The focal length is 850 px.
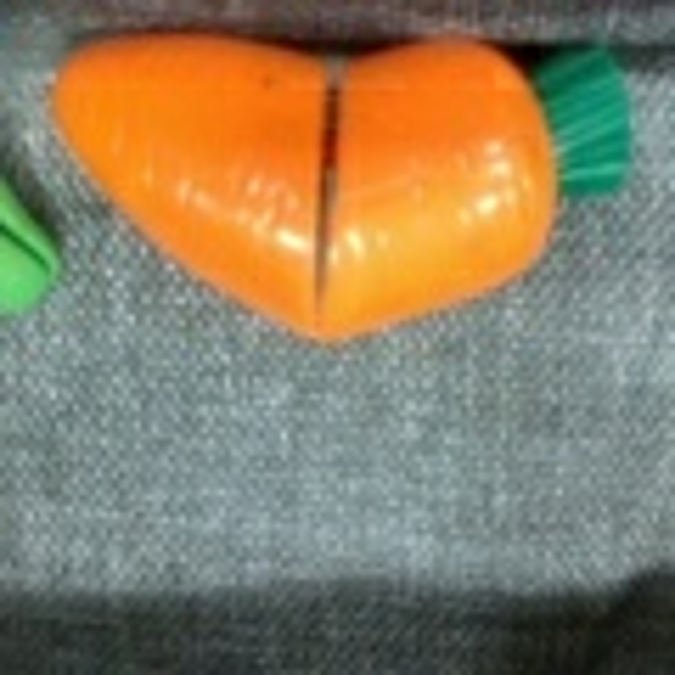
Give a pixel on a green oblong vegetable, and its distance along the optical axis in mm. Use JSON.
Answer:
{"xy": [19, 255], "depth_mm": 121}

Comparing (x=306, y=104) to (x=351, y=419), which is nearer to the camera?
(x=306, y=104)

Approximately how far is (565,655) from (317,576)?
47 mm

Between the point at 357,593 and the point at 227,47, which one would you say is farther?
the point at 357,593

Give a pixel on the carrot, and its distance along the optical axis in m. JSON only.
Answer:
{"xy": [312, 177], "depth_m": 0.099}

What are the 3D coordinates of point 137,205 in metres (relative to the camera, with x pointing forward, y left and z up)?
(0.108, 0.029, 0.020)

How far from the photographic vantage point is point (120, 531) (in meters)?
0.14

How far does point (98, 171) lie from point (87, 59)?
14 mm

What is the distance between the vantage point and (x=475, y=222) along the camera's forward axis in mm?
104

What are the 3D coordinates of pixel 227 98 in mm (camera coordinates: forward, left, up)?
(103, 17, 32)

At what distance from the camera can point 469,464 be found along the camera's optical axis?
0.474 ft

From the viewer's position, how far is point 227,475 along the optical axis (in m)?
0.14

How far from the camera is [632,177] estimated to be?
132mm

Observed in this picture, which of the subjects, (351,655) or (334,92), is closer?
(334,92)

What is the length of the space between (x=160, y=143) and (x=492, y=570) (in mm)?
91

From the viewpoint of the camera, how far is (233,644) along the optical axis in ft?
0.49

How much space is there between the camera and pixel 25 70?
4.96 inches

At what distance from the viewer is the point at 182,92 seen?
0.342ft

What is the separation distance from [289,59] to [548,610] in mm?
103
